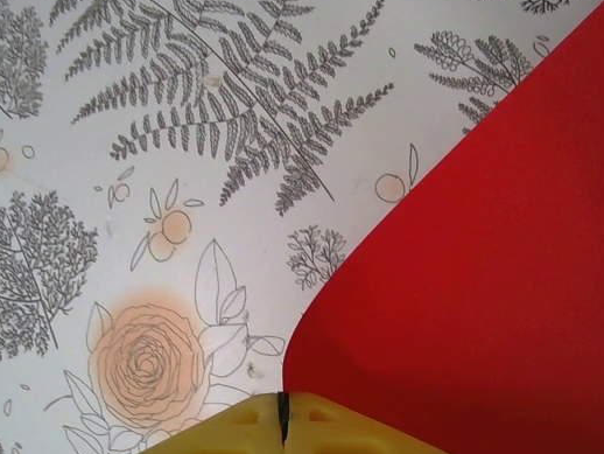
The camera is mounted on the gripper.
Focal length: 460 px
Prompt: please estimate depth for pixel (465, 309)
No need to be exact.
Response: About 11 cm

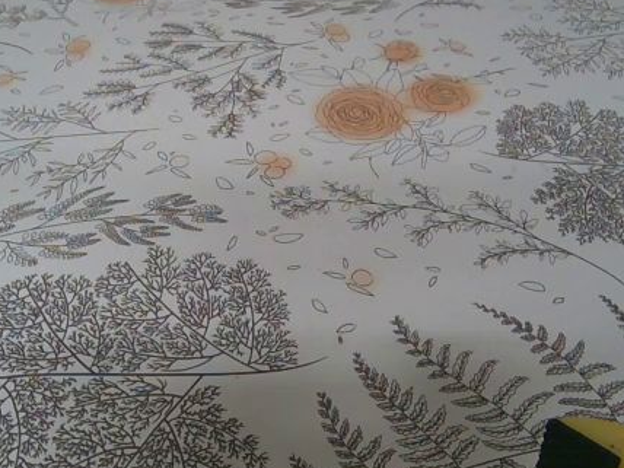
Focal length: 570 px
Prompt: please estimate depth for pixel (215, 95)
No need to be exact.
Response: About 27 cm

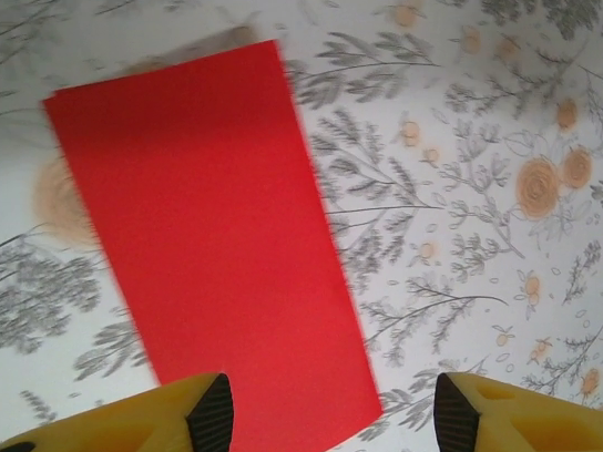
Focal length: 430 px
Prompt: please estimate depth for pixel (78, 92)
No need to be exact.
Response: About 18 cm

